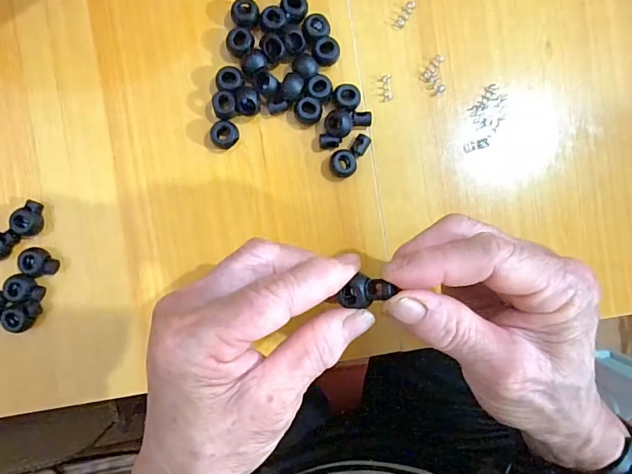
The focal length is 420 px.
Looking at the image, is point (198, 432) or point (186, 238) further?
point (186, 238)

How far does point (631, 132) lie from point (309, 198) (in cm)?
22.5

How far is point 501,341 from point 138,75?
260mm

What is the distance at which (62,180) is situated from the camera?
0.270 meters

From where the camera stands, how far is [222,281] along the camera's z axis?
0.177m

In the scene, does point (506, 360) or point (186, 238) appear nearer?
point (506, 360)

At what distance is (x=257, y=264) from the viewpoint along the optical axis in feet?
0.597

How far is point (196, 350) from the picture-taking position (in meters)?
0.152

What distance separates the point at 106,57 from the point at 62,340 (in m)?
0.184

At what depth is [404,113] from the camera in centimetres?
28.1

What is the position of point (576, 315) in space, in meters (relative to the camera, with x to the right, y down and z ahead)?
(0.107, 0.032, 0.174)

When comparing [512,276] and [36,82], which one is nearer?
[512,276]

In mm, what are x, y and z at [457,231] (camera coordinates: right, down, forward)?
(65, -3, 193)

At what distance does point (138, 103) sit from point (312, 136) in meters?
0.114

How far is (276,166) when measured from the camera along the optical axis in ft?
0.904

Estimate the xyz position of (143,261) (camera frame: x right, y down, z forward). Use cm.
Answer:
(-11.1, 1.6, 27.1)

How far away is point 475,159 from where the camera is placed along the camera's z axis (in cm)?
28.2

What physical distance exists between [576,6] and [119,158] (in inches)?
12.70

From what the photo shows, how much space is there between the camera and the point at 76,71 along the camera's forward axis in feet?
0.885

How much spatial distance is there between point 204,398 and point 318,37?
0.219 m

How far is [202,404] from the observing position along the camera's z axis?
0.510 ft
